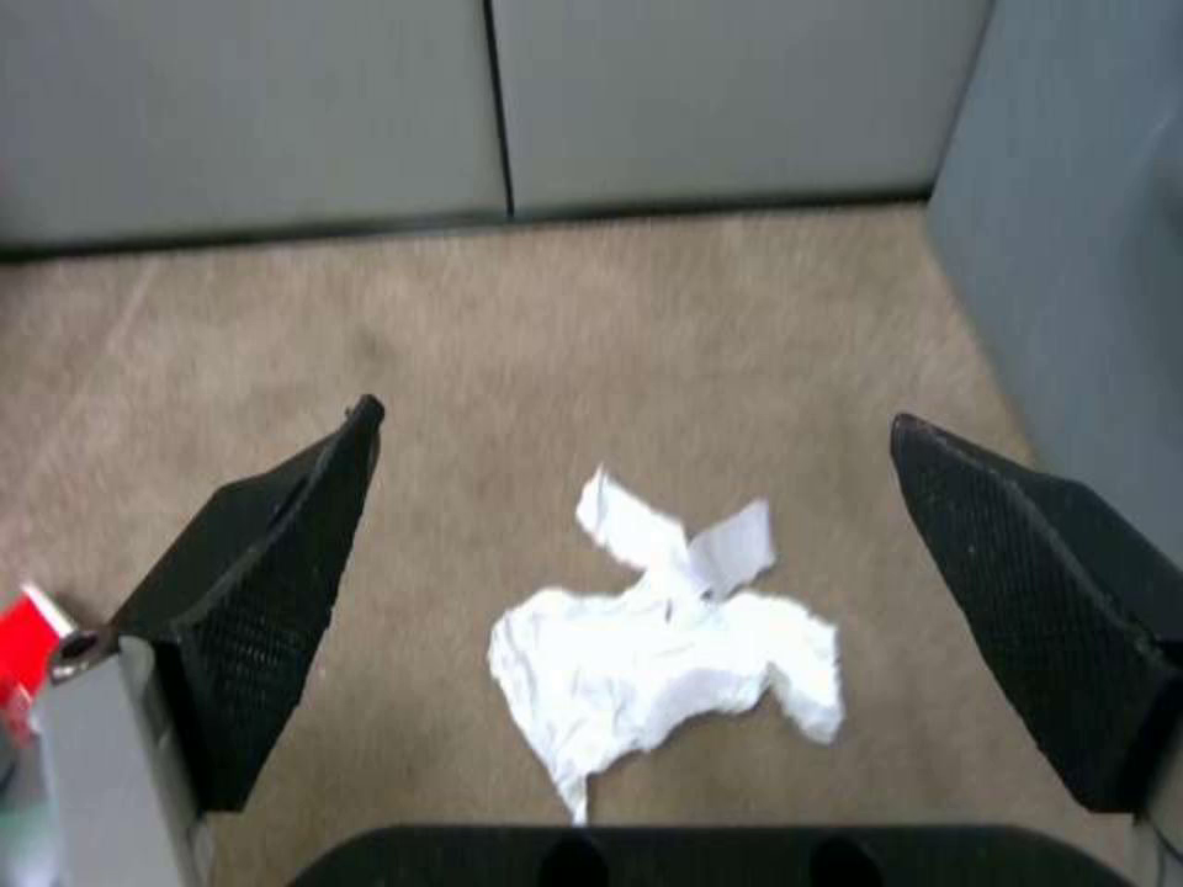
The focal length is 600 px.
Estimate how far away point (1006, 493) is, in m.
0.091
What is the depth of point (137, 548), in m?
0.421
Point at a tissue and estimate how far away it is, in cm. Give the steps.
Location: (654, 653)
Opposite edges: (493, 678), (756, 591)
Size in pixels = sqrt((756 - 493)**2 + (678 - 591)**2) = 277 px
Actual size ~ 16.3 cm
Distance from the camera = focal length * actual size / size in pixels = 600 * 16.3 / 277 = 35.3 cm
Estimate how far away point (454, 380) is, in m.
0.493
